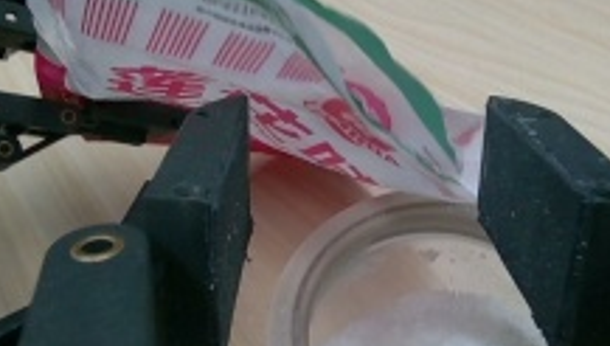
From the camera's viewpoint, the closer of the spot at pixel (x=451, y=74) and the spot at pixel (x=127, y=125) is the spot at pixel (x=127, y=125).
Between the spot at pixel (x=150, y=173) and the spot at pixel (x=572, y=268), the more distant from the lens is the spot at pixel (x=150, y=173).
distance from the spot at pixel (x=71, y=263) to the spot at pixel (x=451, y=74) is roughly 30cm
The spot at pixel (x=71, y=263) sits 7cm from the camera.
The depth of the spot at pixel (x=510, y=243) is 9cm.
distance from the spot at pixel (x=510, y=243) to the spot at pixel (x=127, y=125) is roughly 16cm
